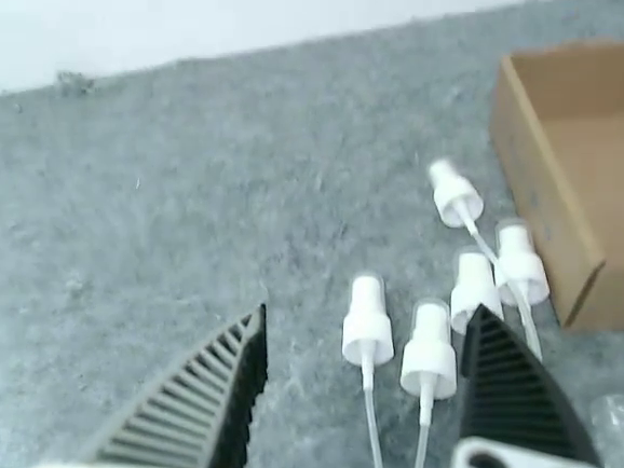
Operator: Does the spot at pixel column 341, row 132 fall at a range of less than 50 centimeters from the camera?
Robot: yep
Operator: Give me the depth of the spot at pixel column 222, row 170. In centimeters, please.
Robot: 31.8 centimeters or so.
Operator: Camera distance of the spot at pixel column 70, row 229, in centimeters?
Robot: It's 30.6 centimeters away.
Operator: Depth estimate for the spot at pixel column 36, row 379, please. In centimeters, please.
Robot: Close to 24.1 centimeters.
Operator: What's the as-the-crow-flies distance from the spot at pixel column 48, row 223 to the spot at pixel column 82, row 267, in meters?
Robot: Close to 0.052 meters.
